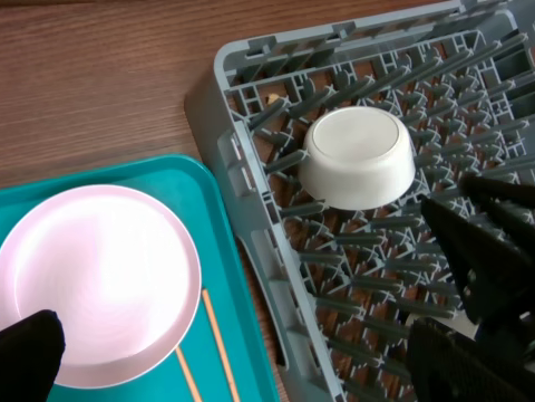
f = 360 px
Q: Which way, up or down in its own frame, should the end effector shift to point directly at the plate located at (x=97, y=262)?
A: down
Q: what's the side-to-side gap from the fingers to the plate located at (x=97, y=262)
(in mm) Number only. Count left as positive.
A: +135
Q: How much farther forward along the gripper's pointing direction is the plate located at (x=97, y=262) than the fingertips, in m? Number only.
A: 0.219
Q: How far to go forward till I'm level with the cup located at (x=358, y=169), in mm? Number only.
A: 254
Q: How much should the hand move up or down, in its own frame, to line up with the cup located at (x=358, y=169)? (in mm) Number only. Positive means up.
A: -52
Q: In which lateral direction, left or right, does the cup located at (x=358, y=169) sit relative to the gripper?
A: right
